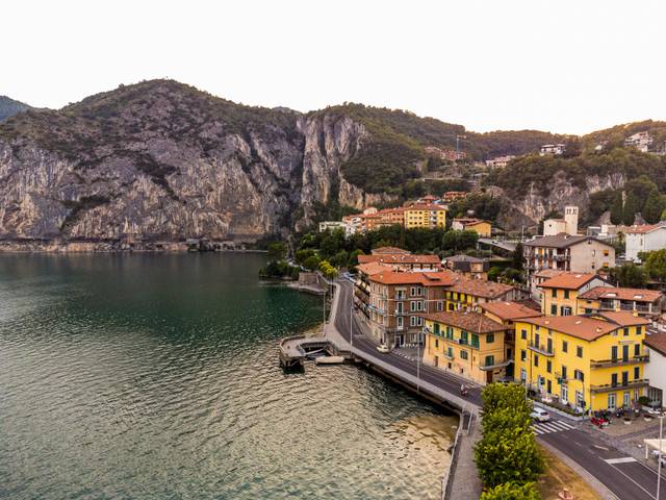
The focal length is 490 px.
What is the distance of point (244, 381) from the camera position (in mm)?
54969

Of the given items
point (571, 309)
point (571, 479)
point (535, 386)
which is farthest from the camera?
point (571, 309)

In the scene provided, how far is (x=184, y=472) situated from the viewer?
36.0m

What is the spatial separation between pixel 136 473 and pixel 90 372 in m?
26.6

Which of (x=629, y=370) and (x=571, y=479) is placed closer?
(x=571, y=479)

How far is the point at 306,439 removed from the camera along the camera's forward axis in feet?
134

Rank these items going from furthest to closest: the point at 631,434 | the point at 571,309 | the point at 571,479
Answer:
the point at 571,309, the point at 631,434, the point at 571,479

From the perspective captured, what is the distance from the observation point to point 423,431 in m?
41.3

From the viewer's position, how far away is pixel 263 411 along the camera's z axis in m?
46.7

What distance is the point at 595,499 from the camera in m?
27.6

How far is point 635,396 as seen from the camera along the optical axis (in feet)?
131

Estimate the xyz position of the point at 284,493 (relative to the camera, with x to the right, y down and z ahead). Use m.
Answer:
(-3.23, 16.22, 33.03)

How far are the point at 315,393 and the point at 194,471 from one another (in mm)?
17466

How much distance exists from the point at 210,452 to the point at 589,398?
29.9m

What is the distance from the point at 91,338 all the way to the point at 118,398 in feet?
91.7

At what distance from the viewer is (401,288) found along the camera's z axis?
202 ft

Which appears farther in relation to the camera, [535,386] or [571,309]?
[571,309]

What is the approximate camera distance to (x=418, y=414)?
44875 mm

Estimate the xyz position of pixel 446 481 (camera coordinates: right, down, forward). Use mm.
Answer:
(7155, 14539, 31062)

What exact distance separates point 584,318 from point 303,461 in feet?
88.7

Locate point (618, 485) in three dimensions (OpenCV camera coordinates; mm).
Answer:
(16529, 13639, 28625)

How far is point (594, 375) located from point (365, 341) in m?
31.6

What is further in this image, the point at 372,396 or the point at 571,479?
the point at 372,396
